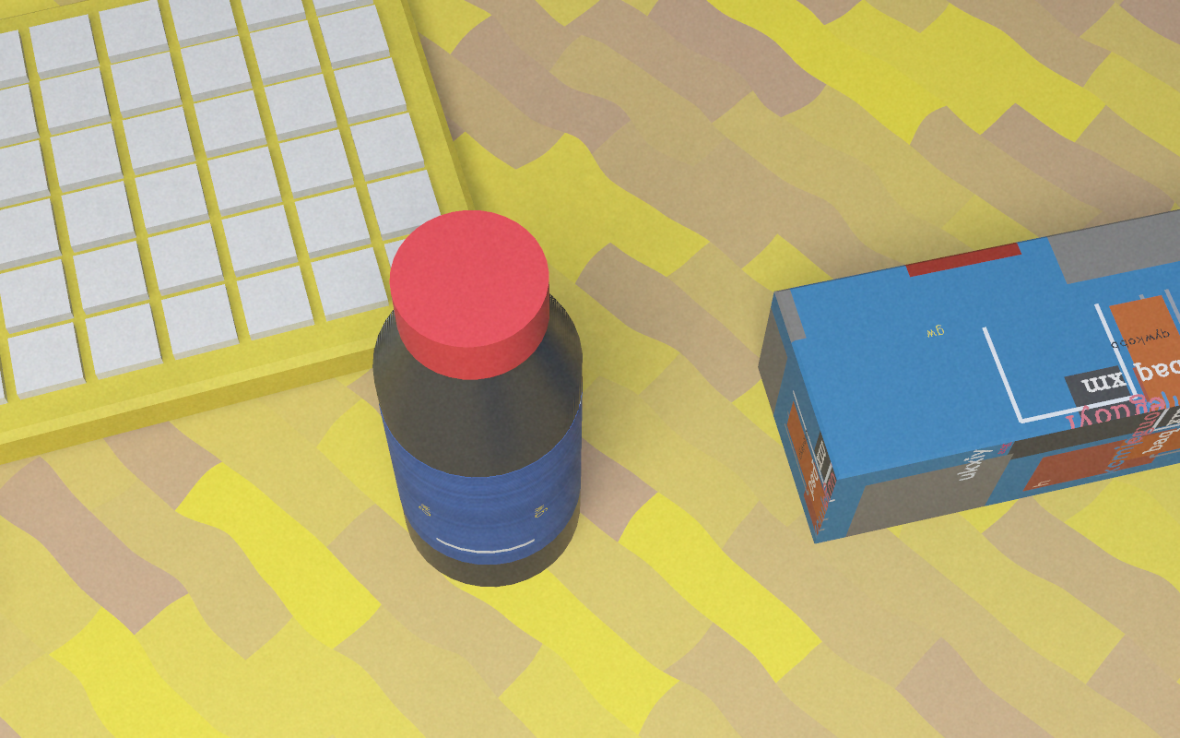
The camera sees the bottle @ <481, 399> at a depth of 326 mm.
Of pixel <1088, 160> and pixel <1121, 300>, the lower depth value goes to pixel <1121, 300>.
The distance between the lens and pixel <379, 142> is 441 mm.
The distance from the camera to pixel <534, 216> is 451 mm.
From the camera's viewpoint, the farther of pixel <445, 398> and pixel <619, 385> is pixel <619, 385>.
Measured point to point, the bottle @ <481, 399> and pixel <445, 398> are 7 mm apart.
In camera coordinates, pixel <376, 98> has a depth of 447 mm.
